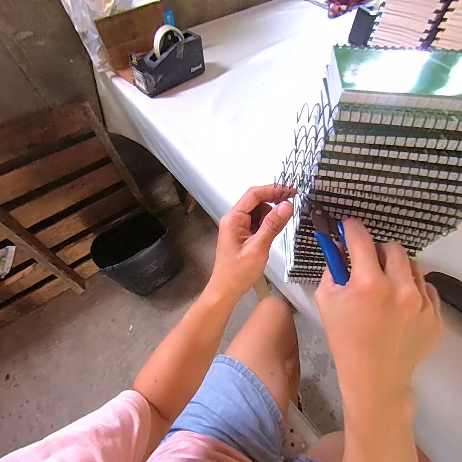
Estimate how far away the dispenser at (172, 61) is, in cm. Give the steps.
Opposite edges: (132, 73), (201, 40)
Real span ~ 21.3 cm
Span in the image = sqrt((201 - 132)**2 + (73 - 40)**2) = 76 px
Focal length ~ 240 px
Depth = focal length * real span / span in the image = 240 * 21.3 / 76 = 67.3 cm
